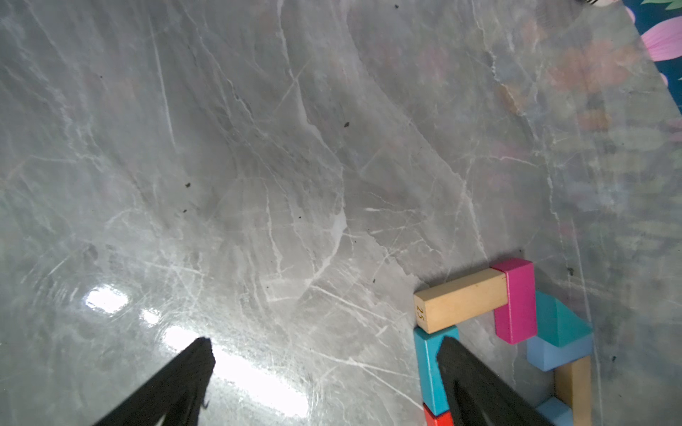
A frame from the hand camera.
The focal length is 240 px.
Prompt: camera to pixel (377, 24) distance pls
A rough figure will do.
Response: Approximately 16 cm.

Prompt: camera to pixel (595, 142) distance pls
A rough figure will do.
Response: Approximately 22 cm.

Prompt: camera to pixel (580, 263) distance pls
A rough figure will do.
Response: Approximately 23 cm.

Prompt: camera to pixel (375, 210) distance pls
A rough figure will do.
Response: Approximately 17 cm.

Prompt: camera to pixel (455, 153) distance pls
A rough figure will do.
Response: Approximately 18 cm.

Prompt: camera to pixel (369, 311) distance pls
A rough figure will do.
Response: Approximately 18 cm.

